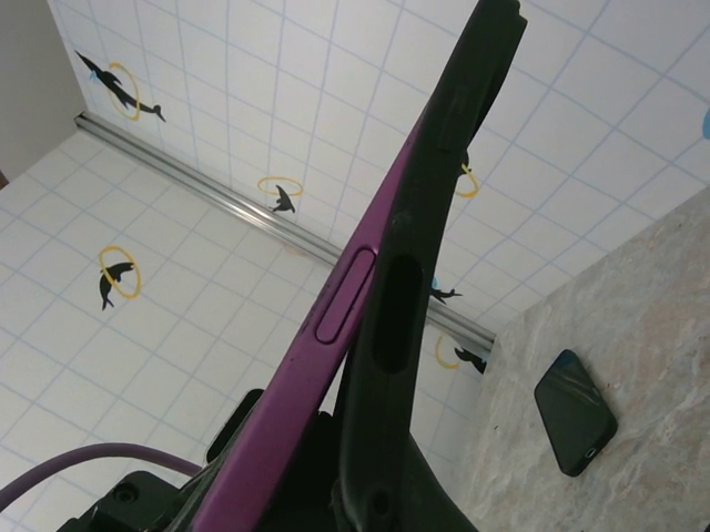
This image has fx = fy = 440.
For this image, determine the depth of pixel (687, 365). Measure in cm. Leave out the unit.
34.4

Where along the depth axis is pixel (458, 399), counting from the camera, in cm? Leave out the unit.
81.2

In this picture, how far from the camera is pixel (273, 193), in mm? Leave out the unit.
825

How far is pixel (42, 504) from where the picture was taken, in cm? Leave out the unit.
60.4

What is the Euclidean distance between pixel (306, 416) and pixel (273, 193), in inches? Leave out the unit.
31.0

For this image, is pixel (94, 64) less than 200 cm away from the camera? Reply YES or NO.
YES

